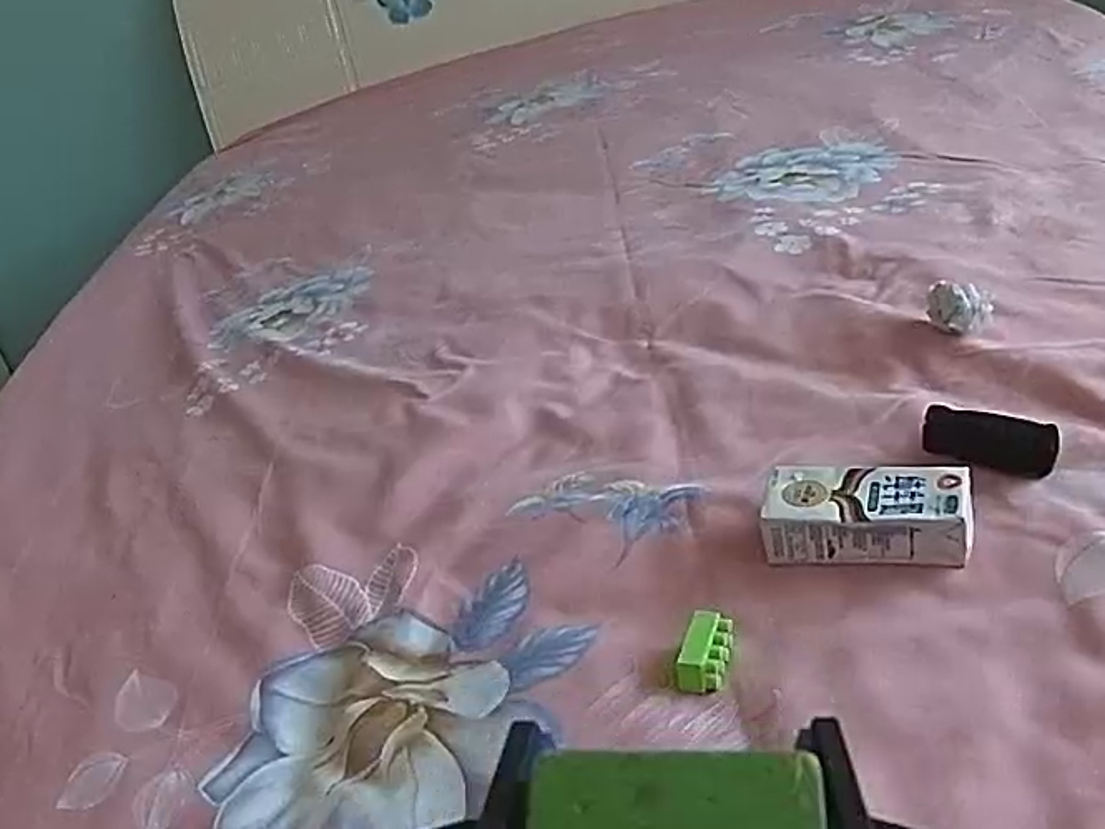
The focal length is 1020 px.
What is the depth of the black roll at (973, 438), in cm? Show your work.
Physical span ~ 9.0 cm
Opposite edges: (920, 427), (1057, 456)
Span in pixels = sqrt((1057 - 920)**2 + (456 - 427)**2) = 140 px
Distance from the camera = focal length * physical span / span in pixels = 1020 * 9.0 / 140 = 65.6 cm
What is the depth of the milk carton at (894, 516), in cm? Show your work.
Physical span ~ 12.3 cm
Opposite edges: (758, 516), (972, 516)
Span in pixels = 972 - 758 = 214 px
Distance from the camera = focal length * physical span / span in pixels = 1020 * 12.3 / 214 = 58.6 cm
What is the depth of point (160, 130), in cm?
213.7
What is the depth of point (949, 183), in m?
1.018
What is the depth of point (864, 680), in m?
0.518
